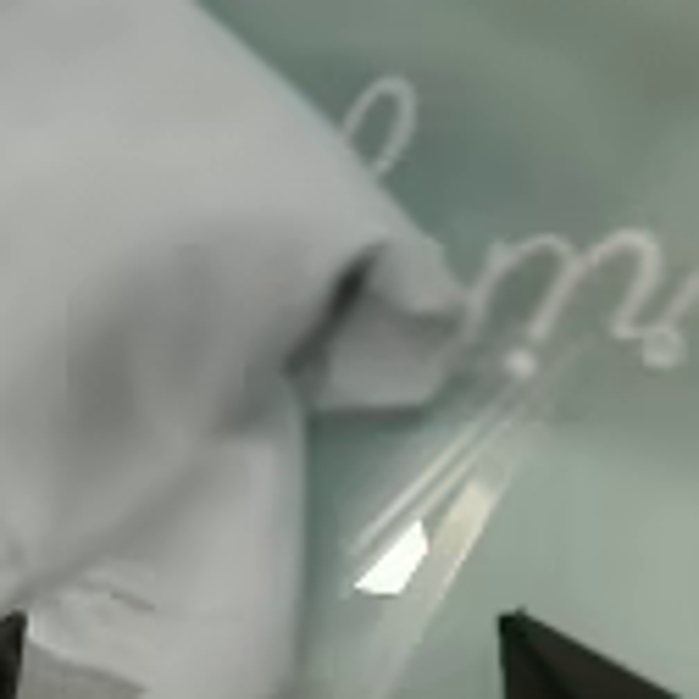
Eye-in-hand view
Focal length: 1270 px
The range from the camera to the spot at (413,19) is 181 mm.
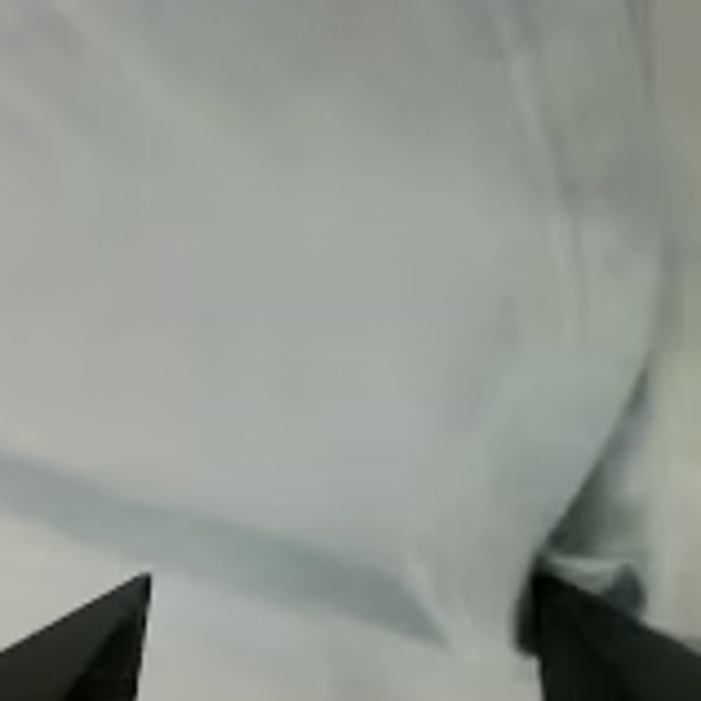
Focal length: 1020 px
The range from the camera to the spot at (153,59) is 211 mm.
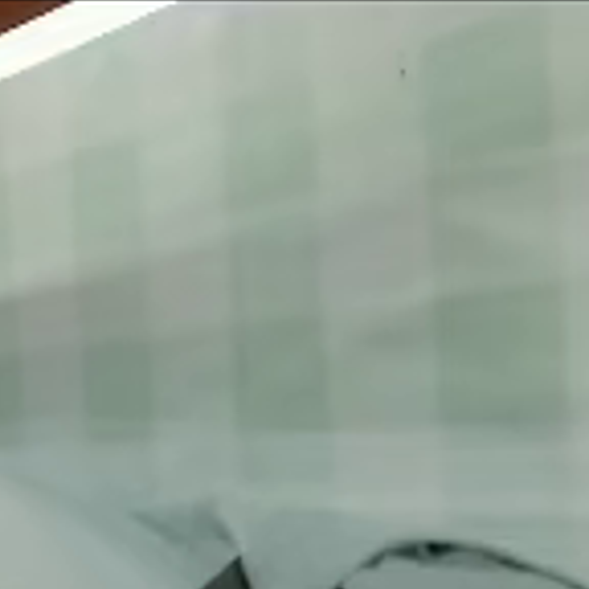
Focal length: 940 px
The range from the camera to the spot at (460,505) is 276 mm.
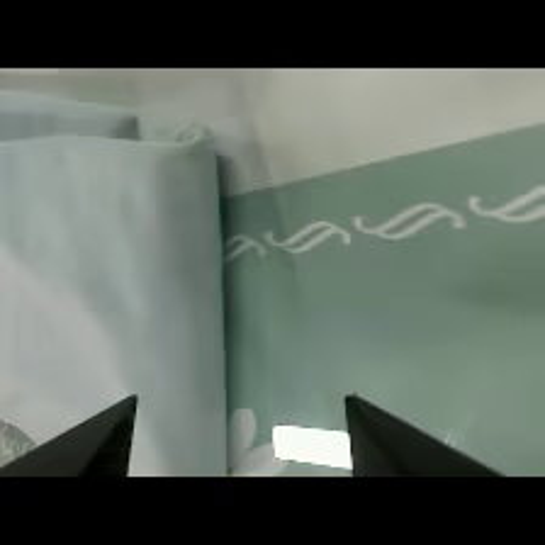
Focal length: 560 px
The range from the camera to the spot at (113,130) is 232 mm.
